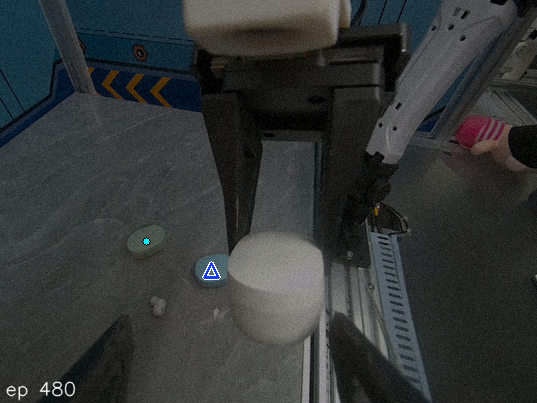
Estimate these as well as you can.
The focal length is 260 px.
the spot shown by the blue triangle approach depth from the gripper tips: 229 millimetres.
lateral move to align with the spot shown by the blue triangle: 27 millimetres to the left.
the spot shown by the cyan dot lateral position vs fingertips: 132 millimetres to the left.
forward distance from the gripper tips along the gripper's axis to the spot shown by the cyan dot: 271 millimetres.
